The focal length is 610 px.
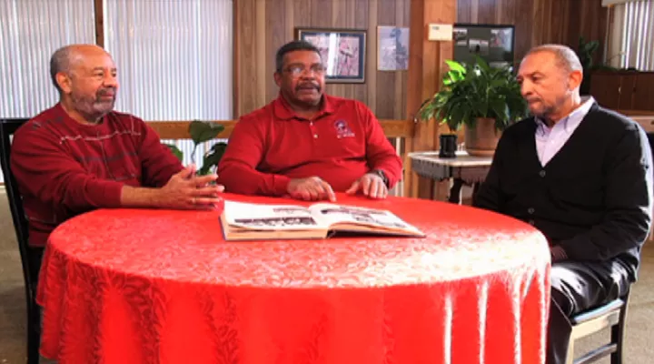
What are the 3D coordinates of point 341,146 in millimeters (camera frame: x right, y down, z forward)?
(60, -141, 2439)

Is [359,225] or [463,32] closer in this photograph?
[359,225]

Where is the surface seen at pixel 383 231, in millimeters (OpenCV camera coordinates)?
(132, 115, 1410)

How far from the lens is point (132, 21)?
274 inches

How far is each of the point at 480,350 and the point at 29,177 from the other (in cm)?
154

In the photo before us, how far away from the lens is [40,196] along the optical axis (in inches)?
77.7

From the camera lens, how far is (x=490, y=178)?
86.1 inches

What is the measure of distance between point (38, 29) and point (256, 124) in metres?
5.29

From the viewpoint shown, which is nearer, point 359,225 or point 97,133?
point 359,225

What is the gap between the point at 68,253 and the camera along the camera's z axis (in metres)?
1.27

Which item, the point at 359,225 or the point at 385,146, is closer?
the point at 359,225

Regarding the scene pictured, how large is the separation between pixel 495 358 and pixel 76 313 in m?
0.87

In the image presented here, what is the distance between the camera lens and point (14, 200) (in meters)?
1.94

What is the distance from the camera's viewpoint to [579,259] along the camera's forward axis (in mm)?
1792

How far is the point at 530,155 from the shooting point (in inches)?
80.6

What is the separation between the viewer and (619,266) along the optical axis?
1814 millimetres

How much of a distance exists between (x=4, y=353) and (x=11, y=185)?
884mm

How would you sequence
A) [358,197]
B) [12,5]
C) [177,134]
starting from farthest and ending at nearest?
[12,5] > [177,134] > [358,197]

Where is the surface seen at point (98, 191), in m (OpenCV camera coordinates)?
(-0.69, 0.03, 1.83)

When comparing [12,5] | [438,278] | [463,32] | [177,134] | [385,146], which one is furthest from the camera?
[463,32]

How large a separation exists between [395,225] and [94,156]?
3.94 ft

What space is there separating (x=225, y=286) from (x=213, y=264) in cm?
12

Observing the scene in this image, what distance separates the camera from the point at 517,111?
10.8 ft
